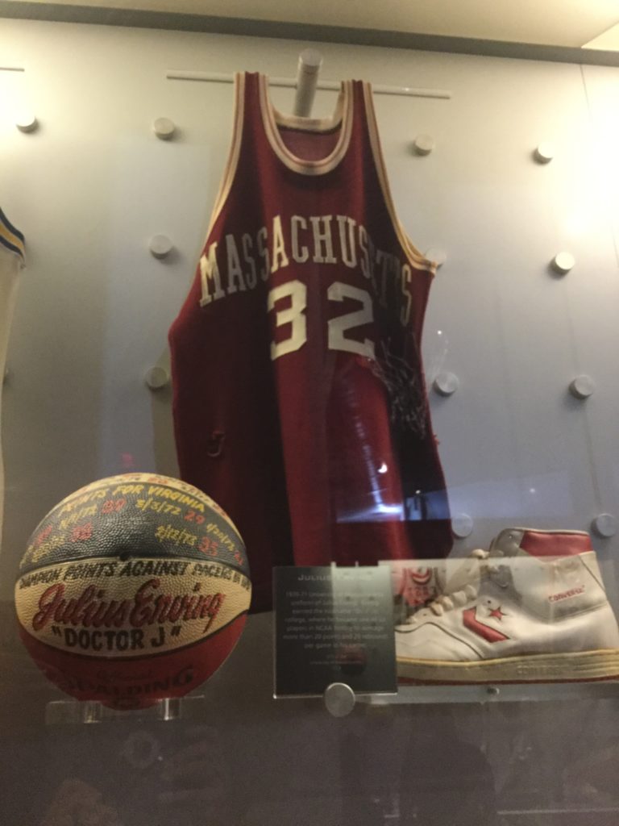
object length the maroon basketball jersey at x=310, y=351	2.1 feet.
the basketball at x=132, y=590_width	0.8 feet.
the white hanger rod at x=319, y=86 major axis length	1.3 feet.
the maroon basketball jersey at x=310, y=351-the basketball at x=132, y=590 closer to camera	The basketball.
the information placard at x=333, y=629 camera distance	4.2 feet.
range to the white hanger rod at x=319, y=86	5.4 feet.
